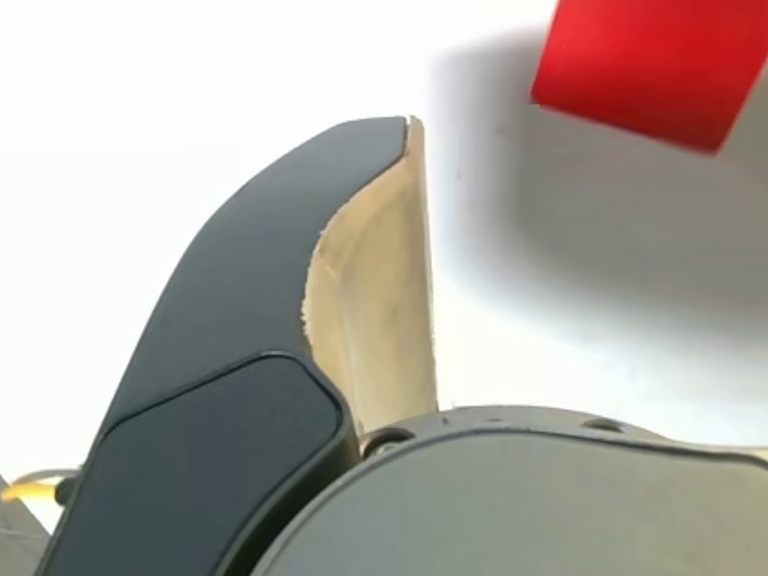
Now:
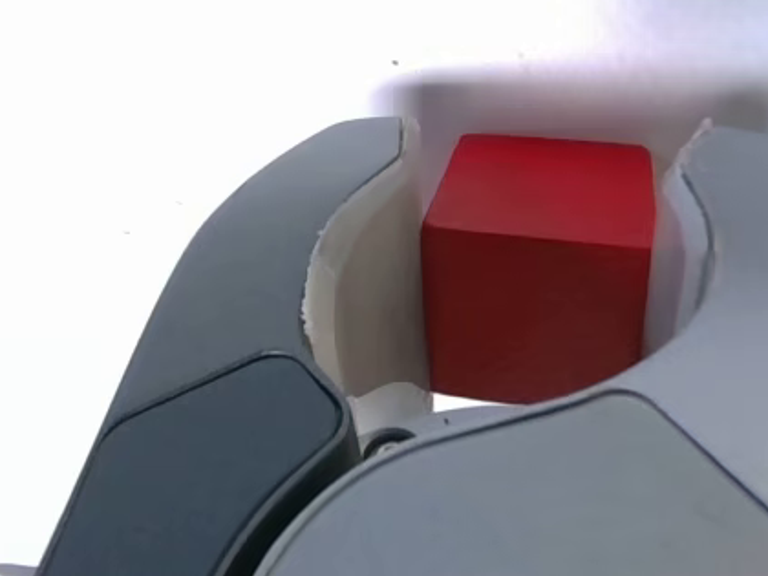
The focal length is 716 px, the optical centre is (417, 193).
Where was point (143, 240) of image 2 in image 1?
[226, 82]
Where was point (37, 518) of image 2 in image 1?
hidden
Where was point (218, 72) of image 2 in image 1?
out of view
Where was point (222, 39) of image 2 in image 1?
out of view
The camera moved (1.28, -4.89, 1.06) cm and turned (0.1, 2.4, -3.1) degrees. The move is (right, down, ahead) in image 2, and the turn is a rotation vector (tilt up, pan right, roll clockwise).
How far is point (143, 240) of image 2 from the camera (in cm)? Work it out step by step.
In image 1: (226, 82)
Lens distortion: small
With the camera's turn undone = (226, 82) rotated by (-0.1, -2.4, 3.1) degrees = (200, 71)
Parallax in y = 71 − 240 = -169 px
Pixels from centre = 71 − 193 = -122 px
Depth = (focal length × move down − pixels from centre × move ahead) / parallax = (716 × (-4.89) − (-122) × 1.06) / (-169) = (-3501.24 − (-129.32)) / (-169) = -3371.92 / (-169) = 20.0 cm
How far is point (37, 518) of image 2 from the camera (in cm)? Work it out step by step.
In image 1: hidden, so can't triangulate
Depth by eye ≈ 30.8 cm
